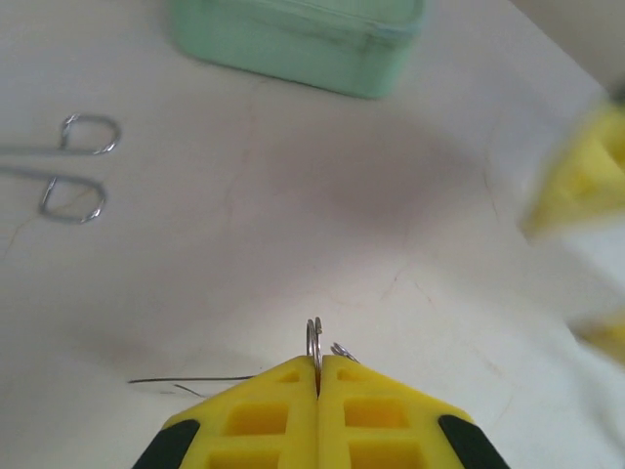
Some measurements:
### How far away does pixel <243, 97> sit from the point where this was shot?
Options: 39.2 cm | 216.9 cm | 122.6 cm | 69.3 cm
39.2 cm

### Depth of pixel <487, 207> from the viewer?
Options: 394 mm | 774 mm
394 mm

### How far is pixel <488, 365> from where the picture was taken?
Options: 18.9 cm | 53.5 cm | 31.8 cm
31.8 cm

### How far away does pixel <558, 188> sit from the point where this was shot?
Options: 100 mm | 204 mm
100 mm

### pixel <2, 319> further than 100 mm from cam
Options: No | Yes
Yes

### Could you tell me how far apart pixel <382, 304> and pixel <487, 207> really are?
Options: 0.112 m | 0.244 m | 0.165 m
0.165 m

